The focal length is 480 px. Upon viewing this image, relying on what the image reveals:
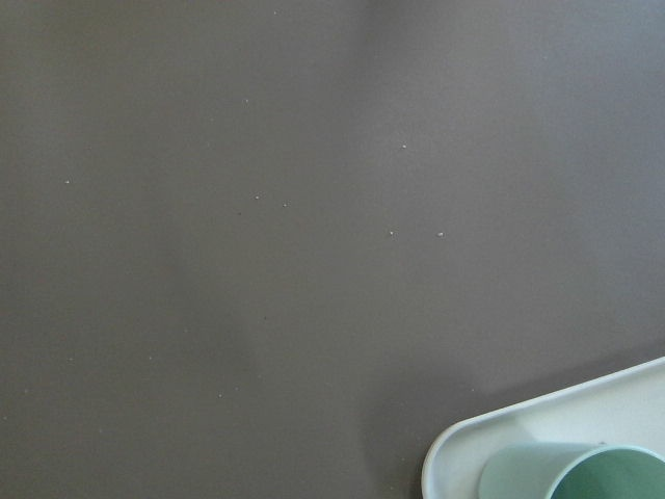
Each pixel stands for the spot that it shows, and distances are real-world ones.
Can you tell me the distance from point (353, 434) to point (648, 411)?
7.13 inches

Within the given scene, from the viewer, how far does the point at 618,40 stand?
0.35 meters

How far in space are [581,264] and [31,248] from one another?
33.0 centimetres

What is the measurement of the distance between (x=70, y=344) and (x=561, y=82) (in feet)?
1.17

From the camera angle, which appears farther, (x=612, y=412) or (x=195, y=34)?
(x=195, y=34)

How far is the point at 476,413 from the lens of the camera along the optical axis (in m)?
0.28

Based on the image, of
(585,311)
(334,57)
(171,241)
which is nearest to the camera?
(171,241)

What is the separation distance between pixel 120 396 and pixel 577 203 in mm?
302

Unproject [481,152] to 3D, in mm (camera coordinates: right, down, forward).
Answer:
(98, -66, 319)

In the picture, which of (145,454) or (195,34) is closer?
(145,454)

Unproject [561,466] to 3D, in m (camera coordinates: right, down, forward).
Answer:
(0.094, 0.088, 0.198)

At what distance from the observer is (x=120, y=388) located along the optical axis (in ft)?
0.85

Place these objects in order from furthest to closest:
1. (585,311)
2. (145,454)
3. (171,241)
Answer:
(585,311), (171,241), (145,454)

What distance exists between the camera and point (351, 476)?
263mm

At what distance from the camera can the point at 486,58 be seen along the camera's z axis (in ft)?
1.10

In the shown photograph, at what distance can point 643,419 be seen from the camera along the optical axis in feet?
0.95

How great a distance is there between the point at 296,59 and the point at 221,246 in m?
0.14

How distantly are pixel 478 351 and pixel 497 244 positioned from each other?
0.225 feet

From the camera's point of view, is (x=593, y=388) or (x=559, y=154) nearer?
(x=593, y=388)

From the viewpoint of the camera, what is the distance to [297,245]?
0.949 ft

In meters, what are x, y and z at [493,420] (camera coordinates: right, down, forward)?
(0.091, 0.095, 0.274)

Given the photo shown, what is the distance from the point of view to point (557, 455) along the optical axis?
0.21m

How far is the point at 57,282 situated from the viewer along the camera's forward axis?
0.879ft
